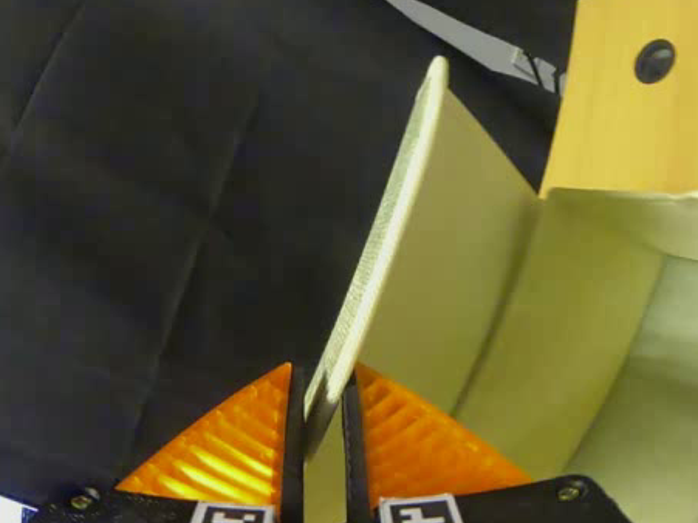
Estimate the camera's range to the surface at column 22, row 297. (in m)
0.775 m.

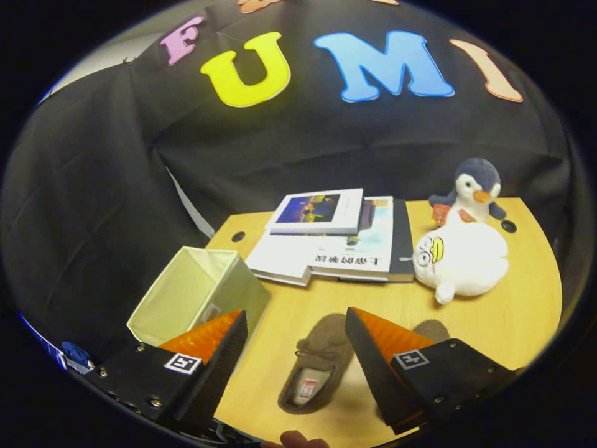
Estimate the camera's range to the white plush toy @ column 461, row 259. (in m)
0.252 m.

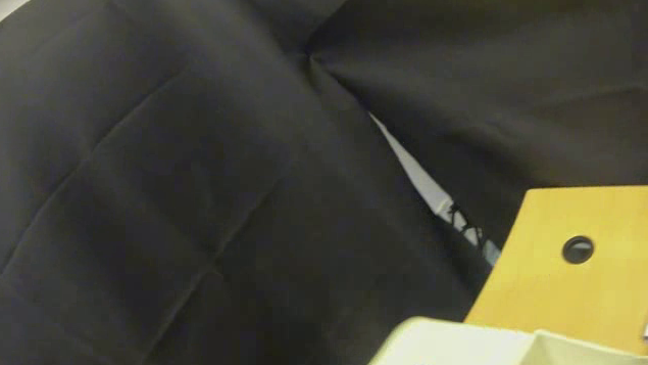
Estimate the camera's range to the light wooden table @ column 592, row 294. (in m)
0.337 m.

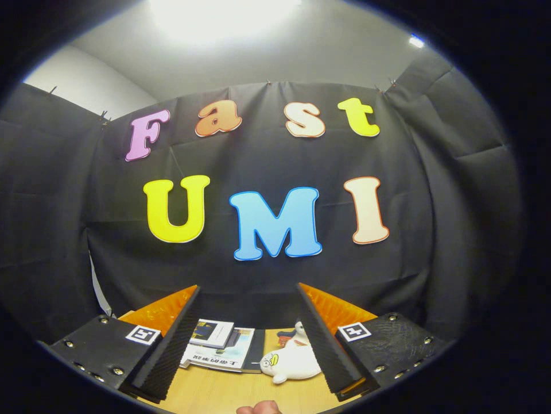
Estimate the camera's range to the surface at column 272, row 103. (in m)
0.841 m.

